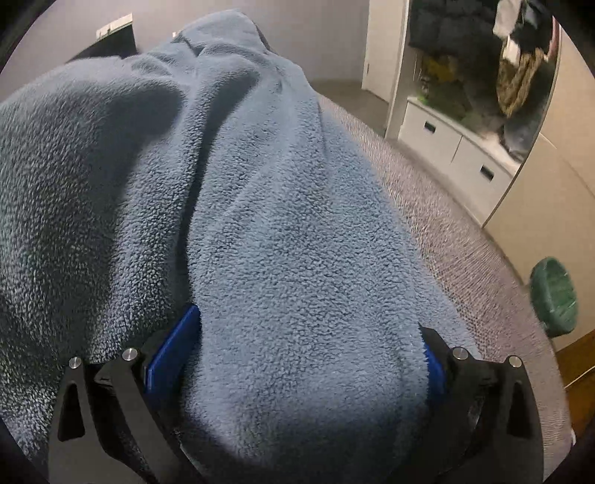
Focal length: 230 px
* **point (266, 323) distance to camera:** 76 mm
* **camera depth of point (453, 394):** 44 mm
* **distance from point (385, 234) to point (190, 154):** 102 mm
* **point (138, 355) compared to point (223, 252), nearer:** point (138, 355)
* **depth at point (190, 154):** 104 mm
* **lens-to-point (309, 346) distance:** 73 mm
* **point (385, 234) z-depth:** 93 mm
